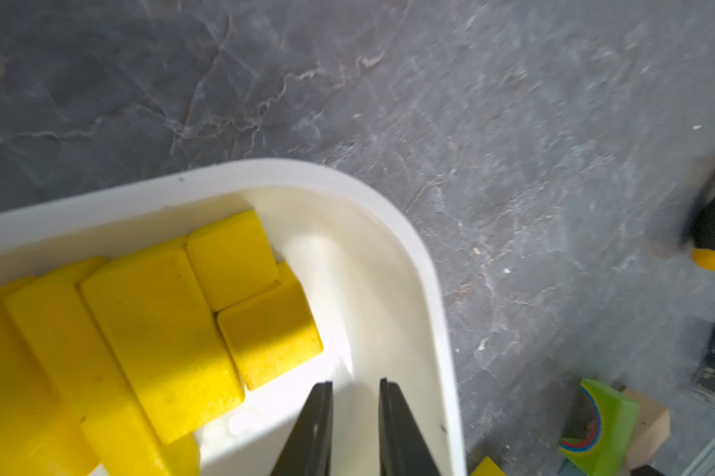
est. length of the yellow building block at (158,337) = 59 mm.
depth of the white tub at (413,256) = 88 mm.
Distance (the white tub at (413,256), the yellow building block at (158,337)) = 83 mm.
the yellow building block at (158,337) distance from viewpoint = 96 mm.
